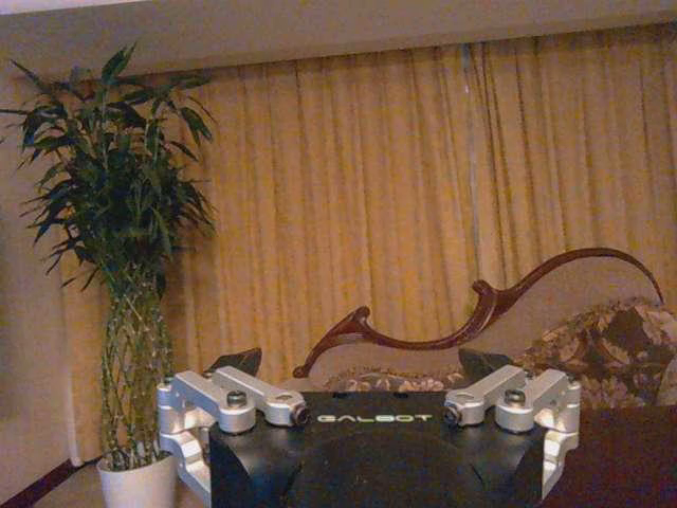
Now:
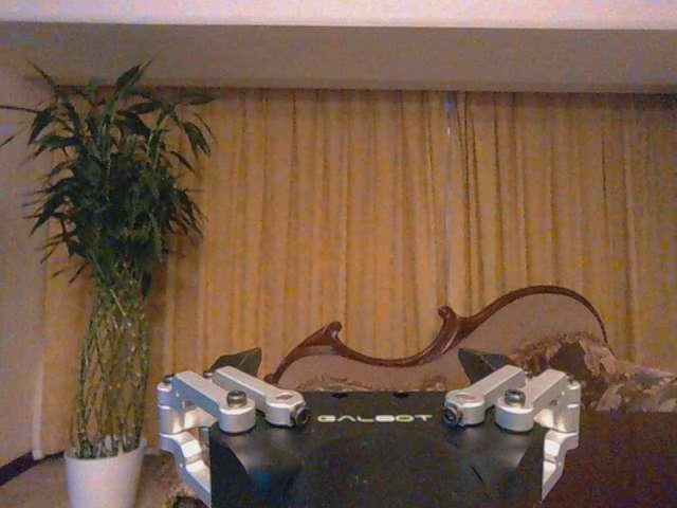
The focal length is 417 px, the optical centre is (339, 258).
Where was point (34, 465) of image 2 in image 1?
[75, 471]
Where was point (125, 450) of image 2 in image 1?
[158, 457]
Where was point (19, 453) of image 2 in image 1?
[58, 461]
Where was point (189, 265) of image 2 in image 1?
[205, 260]
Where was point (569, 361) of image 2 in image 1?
[625, 331]
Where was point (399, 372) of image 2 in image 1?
[436, 355]
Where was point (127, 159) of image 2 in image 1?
[124, 154]
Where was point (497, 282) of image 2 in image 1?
[533, 248]
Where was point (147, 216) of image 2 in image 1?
[152, 213]
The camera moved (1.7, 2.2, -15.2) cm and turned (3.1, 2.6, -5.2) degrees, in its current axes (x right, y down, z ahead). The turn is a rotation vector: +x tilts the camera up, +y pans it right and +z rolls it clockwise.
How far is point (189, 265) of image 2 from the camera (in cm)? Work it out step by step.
Match in image 1: (205, 260)
Lens distortion: small
With the camera's turn undone = (205, 260) rotated by (-3.1, -2.6, 5.2) degrees = (183, 270)
Disparity in x = 183 - 189 = -6 px, too small to triangulate
Estimated depth ≈ 260.1 cm
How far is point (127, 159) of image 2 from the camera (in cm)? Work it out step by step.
Match in image 1: (124, 154)
Lens distortion: small
With the camera's turn undone = (124, 154) rotated by (-3.1, -2.6, 5.2) degrees = (112, 155)
Disparity in x = 112 - 127 = -15 px
Pixels from centre = 112 - 339 = -227 px
Depth = (focal length * move right - pixels from centre * move ahead) / disparity = (417 * 1.7 - (-227) * (-15.2)) / (-15) = (708.9 - 3450.4) / (-15) = -2741.5 / (-15) = 182.8 cm
